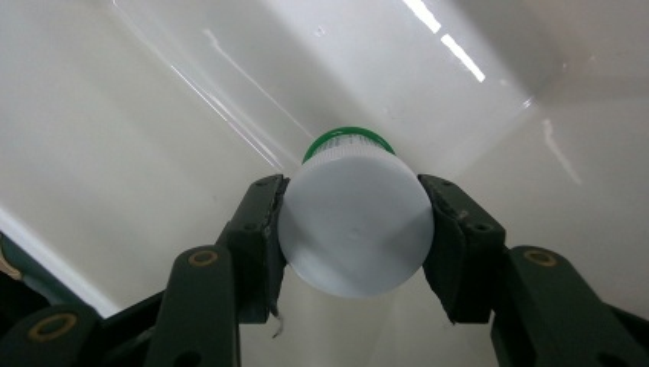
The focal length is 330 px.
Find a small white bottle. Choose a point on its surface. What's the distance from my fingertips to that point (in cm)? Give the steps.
Where the fingertips would meet: at (350, 202), depth ≈ 11.2 cm
Small white bottle: at (354, 225), depth ≈ 8.6 cm
Ahead = object depth - fingertip depth = 8.6 - 11.2 = -2.6 cm
Right of the fingertips ≈ -0.1 cm
Down from the fingertips ≈ 0.4 cm
Straight-line distance = sqrt(ahead^2 + right^2 + down^2) = sqrt((-2.6)^2 + (-0.1)^2 + 0.4^2) = 2.6 cm
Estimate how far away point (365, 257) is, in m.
0.087
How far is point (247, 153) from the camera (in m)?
0.202
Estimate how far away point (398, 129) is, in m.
0.184
